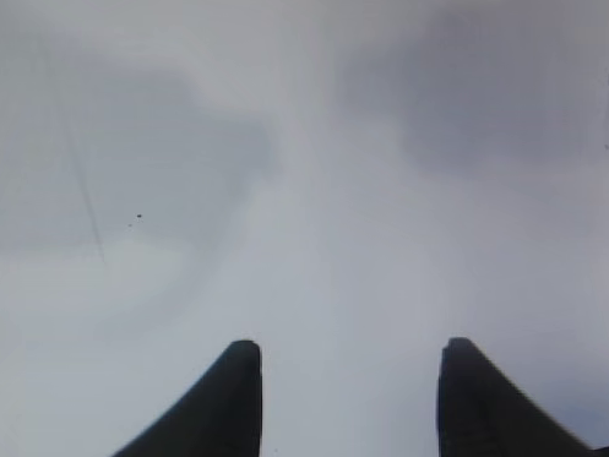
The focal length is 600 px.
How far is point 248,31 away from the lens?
21.2 cm

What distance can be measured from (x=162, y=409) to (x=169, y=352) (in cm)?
2.2

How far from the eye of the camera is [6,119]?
21.0 centimetres

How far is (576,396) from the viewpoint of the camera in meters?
0.245

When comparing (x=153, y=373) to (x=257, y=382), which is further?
(x=153, y=373)

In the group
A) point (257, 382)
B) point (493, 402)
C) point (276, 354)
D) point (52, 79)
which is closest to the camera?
point (493, 402)

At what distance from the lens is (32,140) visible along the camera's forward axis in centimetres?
21.2

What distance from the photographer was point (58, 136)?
212mm

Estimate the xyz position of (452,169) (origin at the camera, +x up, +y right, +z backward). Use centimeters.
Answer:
(2.2, 5.6, -22.6)

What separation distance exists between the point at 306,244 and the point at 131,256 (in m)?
0.063

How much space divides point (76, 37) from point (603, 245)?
210 millimetres

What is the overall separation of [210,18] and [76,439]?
0.159 metres

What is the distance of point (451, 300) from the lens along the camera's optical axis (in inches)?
9.21

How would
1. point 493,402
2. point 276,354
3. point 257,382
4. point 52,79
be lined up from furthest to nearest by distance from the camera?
point 276,354, point 52,79, point 257,382, point 493,402

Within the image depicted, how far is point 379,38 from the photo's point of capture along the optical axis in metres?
0.216

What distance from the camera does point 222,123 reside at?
0.217m

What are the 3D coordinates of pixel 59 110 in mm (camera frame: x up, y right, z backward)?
(40, -83, -211)

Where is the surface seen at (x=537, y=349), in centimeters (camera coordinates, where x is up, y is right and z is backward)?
(-4.9, 9.4, -24.0)

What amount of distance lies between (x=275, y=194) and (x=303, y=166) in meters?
0.015

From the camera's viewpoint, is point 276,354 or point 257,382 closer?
point 257,382

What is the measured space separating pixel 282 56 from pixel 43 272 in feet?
0.372

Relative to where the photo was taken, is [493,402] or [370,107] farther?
[370,107]

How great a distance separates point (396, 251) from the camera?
0.753 ft
